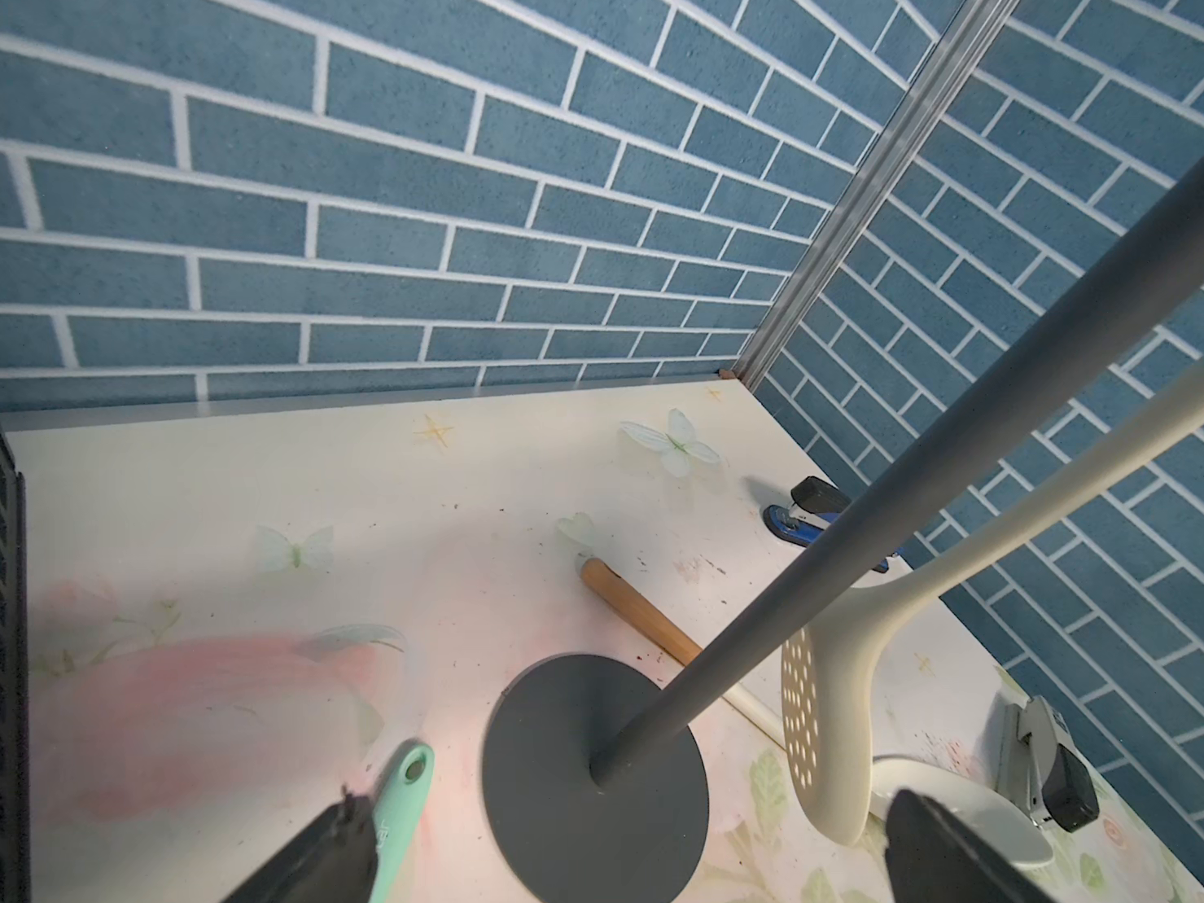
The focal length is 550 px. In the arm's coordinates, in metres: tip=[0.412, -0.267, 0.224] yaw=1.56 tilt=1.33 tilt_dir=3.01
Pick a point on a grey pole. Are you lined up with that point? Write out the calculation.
Grey pole: at (1099, 314)
Where the gripper would land if it went straight down: below the image
Offset right in the image: about 0.073 m
Offset up in the image: about 0.077 m
Image right, in the arm's axes = (cos(yaw), sin(yaw)) = (cos(1.56), sin(1.56)) = (0.011, 1.000)
Image up, in the arm's axes = (-sin(yaw), cos(yaw)) = (-1.000, 0.011)
Move = offset right * image right + offset up * image up = 0.073 * (0.011, 1.000) + 0.077 * (-1.000, 0.011) = (-0.076, 0.074) m
Goal = tip + move = (0.412, -0.267) + (-0.076, 0.074) = (0.336, -0.193) m
Distance to move = sqrt((-0.076)^2 + 0.074^2) = 0.106 m
Lined up (within 0.02 m)? 0.106 >= 0.02, so no
